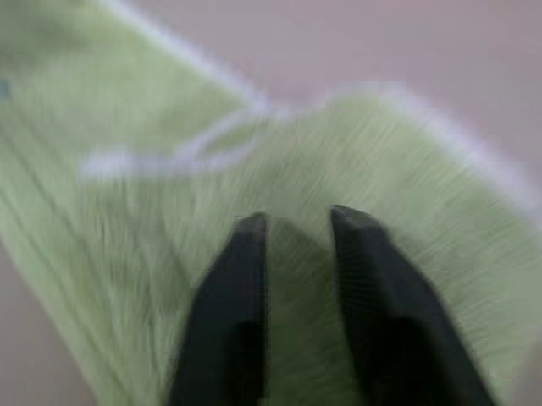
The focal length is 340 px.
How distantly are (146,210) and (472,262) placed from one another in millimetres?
98

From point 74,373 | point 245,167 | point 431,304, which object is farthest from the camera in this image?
point 245,167

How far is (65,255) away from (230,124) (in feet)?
0.245

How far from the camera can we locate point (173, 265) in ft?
0.320

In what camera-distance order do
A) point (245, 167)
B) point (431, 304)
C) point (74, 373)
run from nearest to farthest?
point (431, 304) → point (74, 373) → point (245, 167)

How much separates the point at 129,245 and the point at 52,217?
3.2cm

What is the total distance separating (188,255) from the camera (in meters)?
0.100

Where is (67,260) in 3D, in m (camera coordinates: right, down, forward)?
(-0.060, 0.017, 0.099)

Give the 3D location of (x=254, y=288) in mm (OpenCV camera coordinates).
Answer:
(-2, 16, 64)

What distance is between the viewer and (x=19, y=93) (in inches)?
5.94

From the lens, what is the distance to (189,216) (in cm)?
10.7

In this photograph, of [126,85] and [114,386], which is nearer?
[114,386]

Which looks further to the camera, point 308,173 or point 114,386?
point 308,173

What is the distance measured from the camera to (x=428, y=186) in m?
0.104

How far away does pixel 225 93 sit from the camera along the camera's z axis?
0.150 meters

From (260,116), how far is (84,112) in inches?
3.07

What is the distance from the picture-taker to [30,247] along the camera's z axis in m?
0.104

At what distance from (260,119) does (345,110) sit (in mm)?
33

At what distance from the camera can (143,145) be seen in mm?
130

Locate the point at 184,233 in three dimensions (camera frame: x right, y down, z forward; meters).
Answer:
(-0.026, 0.009, 0.104)

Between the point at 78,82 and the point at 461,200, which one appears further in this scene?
the point at 78,82

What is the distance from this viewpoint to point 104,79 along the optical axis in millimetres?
160
